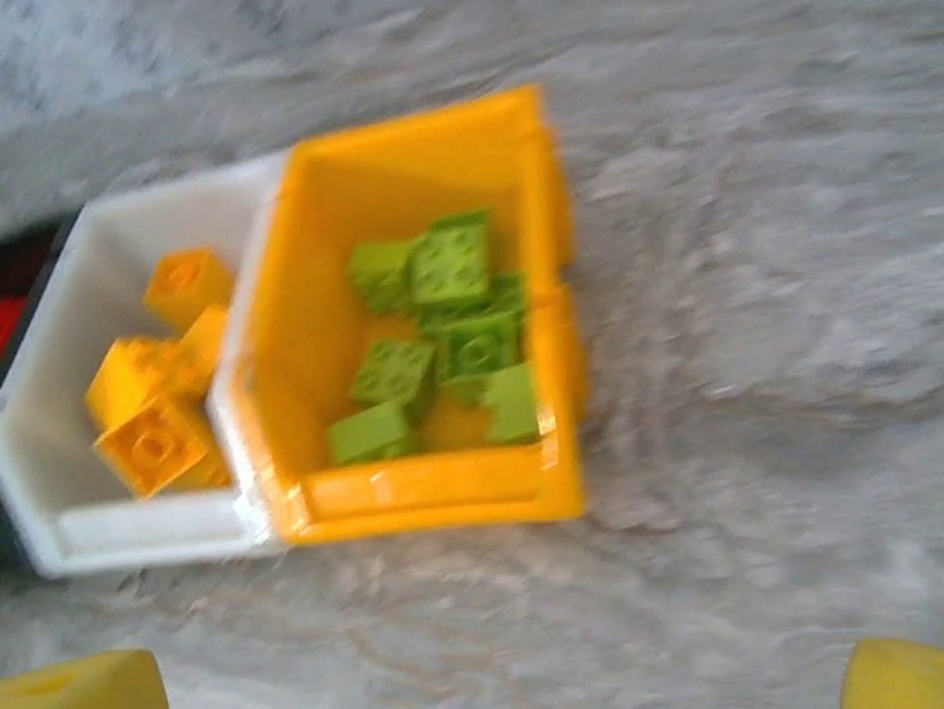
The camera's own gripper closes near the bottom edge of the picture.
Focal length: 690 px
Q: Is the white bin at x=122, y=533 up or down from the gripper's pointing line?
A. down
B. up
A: A
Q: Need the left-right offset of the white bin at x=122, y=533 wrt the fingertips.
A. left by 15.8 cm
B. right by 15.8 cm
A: A
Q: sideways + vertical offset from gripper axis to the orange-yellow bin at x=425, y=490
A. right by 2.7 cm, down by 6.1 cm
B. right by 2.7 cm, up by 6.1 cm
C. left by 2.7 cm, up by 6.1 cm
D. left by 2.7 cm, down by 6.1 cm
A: D
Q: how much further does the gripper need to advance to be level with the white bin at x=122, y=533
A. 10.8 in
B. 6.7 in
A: B
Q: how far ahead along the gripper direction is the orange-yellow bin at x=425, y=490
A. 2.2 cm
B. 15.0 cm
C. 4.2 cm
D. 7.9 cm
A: B
